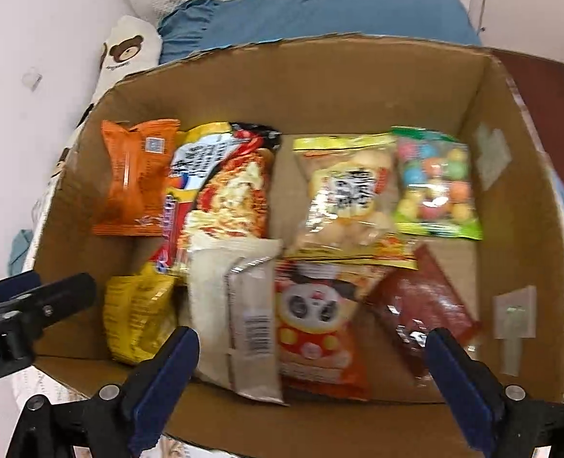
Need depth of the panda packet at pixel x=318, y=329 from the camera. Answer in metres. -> 0.162 m
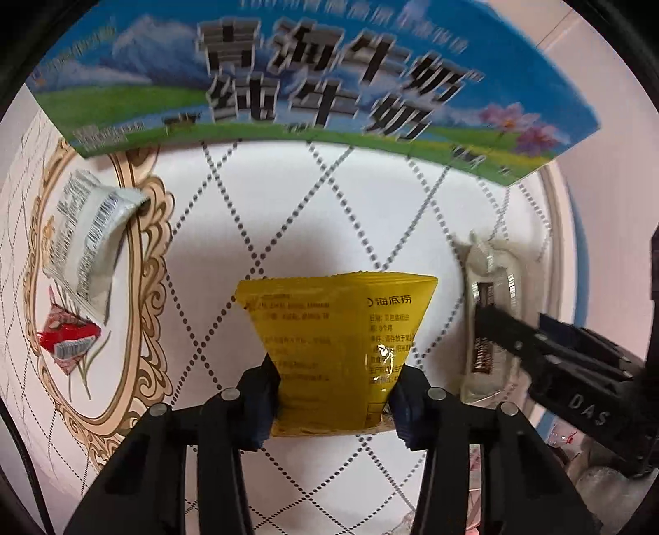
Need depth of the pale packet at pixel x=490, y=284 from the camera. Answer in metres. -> 0.141 m
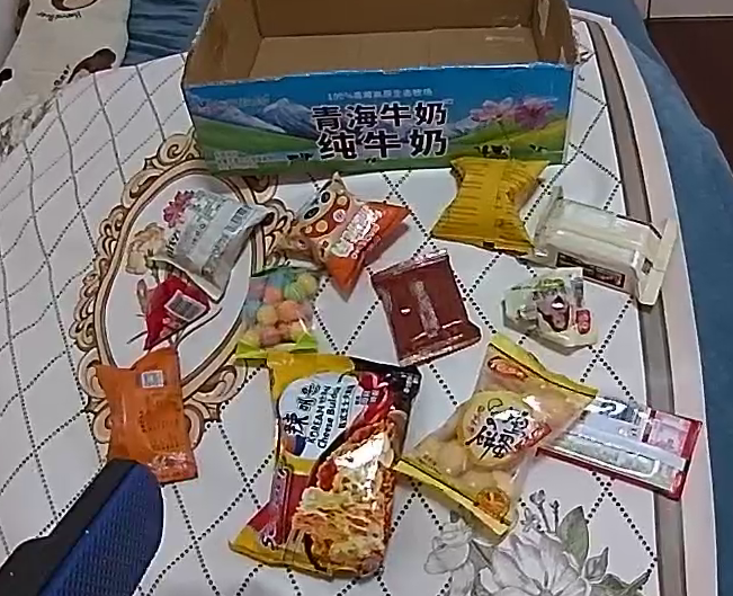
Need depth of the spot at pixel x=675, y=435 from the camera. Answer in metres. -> 0.412 m
